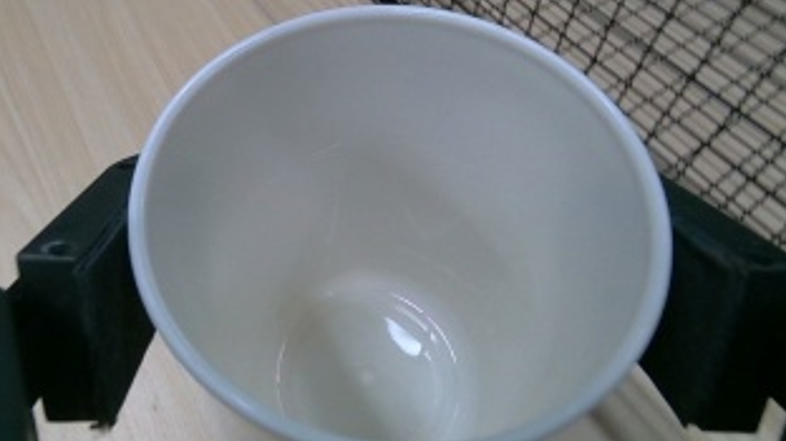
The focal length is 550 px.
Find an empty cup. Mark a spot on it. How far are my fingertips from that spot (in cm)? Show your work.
Where the fingertips would meet: at (364, 172), depth ≈ 11.2 cm
Empty cup: at (394, 217), depth ≈ 10.8 cm
Ahead = object depth - fingertip depth = 10.8 - 11.2 = -0.4 cm
Right of the fingertips ≈ 0.5 cm
Down from the fingertips ≈ 0.9 cm
Distance = √(ahead² + right² + down²) = √((-0.4)² + 0.5² + 0.9²) = 1.1 cm
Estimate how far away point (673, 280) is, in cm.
7.0
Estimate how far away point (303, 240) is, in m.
0.106
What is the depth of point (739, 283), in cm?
6.1
